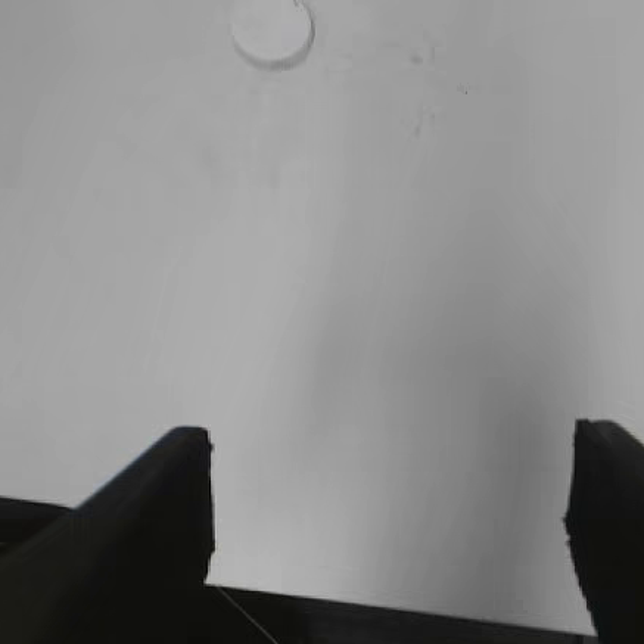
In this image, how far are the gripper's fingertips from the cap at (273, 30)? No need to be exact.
about 0.30 meters
